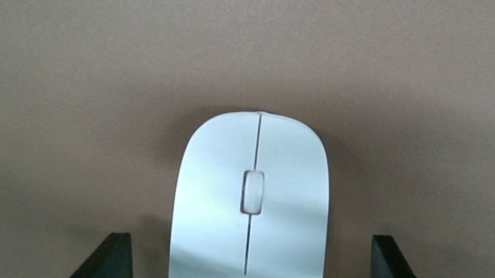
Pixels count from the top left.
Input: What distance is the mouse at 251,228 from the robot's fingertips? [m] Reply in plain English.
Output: Distance is 0.018 meters.
